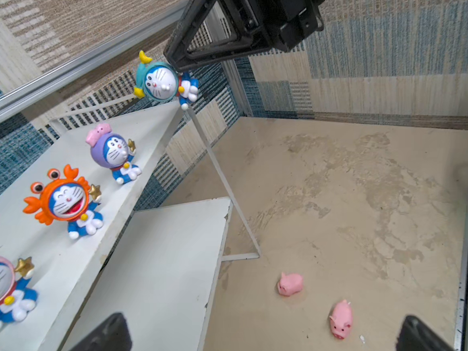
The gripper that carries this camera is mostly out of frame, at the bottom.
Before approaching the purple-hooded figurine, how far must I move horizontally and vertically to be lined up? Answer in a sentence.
The lateral and vertical move bringing the gripper in line with the purple-hooded figurine is 12.7 centimeters to the left and 0.3 centimeters up.
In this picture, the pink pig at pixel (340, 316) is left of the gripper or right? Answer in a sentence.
Aligning the TCP with the pink pig at pixel (340, 316) requires a shift to the right.
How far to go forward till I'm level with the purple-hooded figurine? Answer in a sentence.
Along where the gripper points, the separation between its tips and the purple-hooded figurine is 15.2 centimeters.
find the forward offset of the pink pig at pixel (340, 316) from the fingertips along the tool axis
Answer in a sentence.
The pink pig at pixel (340, 316) lies ahead of the gripper tips, along the gripper axis, by 21.4 centimeters.
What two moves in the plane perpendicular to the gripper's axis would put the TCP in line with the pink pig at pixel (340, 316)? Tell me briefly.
You'd move 11.5 centimeters to the right and 27.6 centimeters down.
